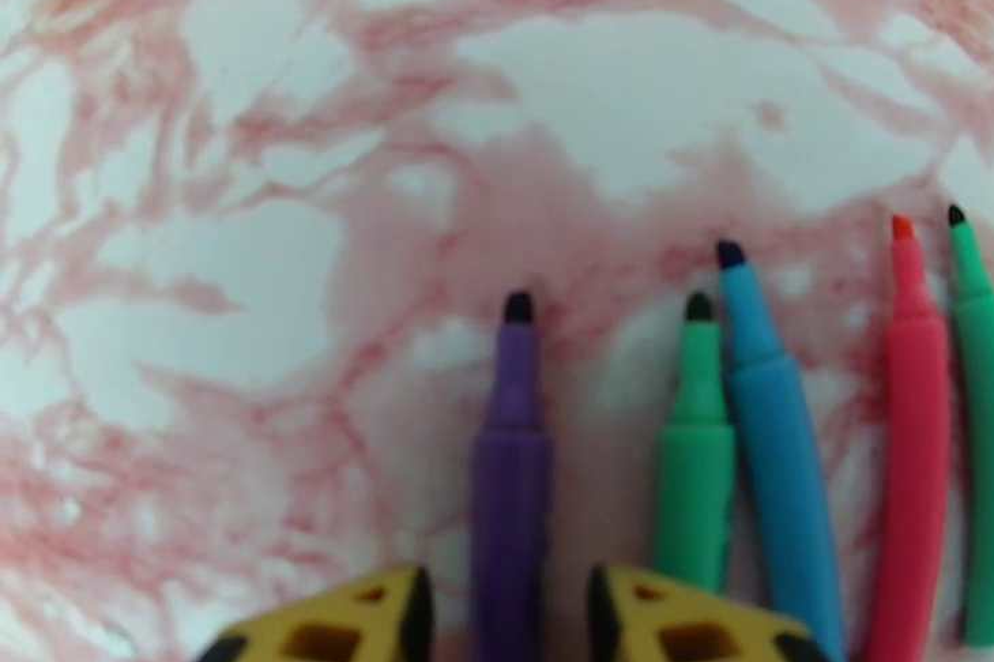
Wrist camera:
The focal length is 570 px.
<question>Sweeping the purple pen seen at (512, 456) closer to the green pen seen at (697, 459): fingers go on which side of the purple pen seen at (512, 456), right or left, in the camera view?</question>
<answer>left</answer>
<question>A speaker who always confuses left and right asks for 'the right one' of the purple pen seen at (512, 456) and the green pen seen at (697, 459) in this picture. Which do they actually want, the purple pen seen at (512, 456) or the green pen seen at (697, 459)?</question>
<answer>the purple pen</answer>
